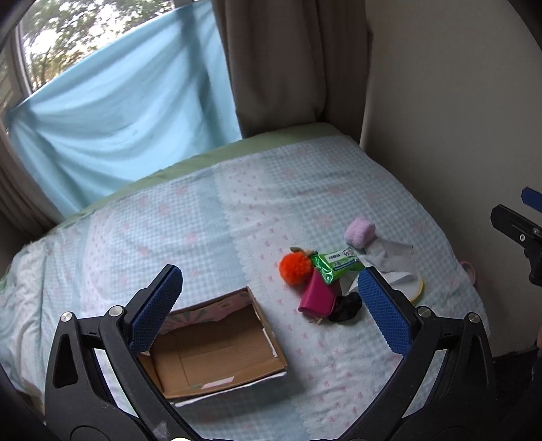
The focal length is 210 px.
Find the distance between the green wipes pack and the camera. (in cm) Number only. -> 40.8
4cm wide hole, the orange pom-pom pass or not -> no
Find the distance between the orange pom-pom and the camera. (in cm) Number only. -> 41.8
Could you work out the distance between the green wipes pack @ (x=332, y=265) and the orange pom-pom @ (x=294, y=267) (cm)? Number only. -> 7.9
